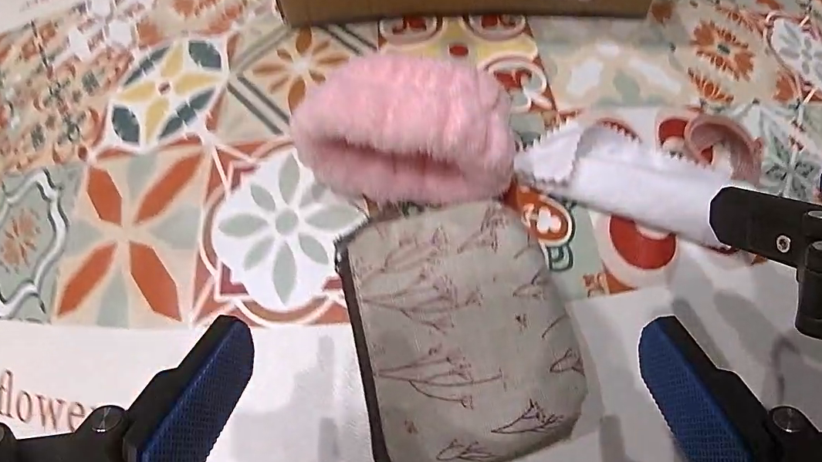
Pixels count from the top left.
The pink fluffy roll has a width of six centimetres.
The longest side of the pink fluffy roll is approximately nine centimetres.
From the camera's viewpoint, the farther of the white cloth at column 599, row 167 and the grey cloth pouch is the white cloth.
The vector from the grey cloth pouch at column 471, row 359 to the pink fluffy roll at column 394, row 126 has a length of nine centimetres.
